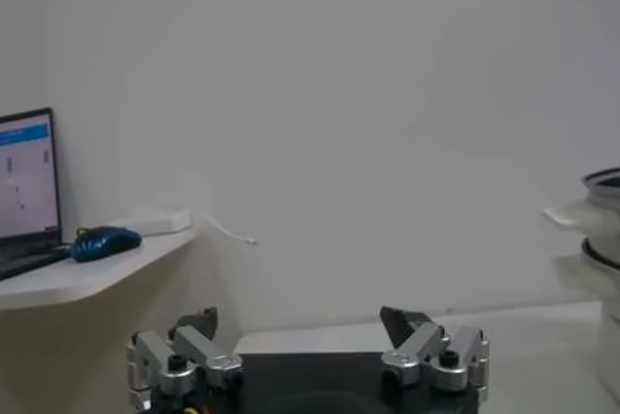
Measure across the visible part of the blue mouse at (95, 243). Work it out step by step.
Actual size: about 8.2 cm
Edges: (71, 246), (140, 240)
Size in the image = sqrt((140 - 71)^2 + (246 - 240)^2) = 69 px
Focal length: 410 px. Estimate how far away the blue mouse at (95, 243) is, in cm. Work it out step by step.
Distance = focal length * actual size / size in the image = 410 * 8.2 / 69 = 48.7 cm
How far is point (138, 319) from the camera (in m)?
0.747
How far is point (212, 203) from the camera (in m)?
0.698
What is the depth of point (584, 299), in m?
0.632
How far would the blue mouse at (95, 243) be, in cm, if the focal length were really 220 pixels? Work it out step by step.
Distance = focal length * actual size / size in the image = 220 * 8.2 / 69 = 26.1 cm
